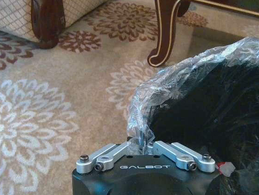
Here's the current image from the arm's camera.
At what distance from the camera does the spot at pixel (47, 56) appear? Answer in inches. approximately 32.9 in
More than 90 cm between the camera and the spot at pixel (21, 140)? no
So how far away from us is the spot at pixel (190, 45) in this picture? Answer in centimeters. approximately 106.5 cm
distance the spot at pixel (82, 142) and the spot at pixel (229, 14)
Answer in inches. approximately 64.5 in
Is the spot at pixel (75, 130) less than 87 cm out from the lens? yes
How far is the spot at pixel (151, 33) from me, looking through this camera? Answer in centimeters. approximately 110.8 cm
